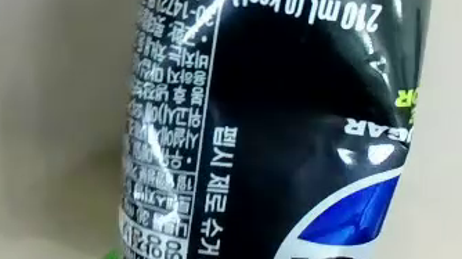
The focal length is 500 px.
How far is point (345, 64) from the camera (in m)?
0.074
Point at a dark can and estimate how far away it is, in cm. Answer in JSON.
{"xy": [278, 50], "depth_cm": 7.4}
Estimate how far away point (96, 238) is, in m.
0.146
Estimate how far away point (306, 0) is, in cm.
7.2
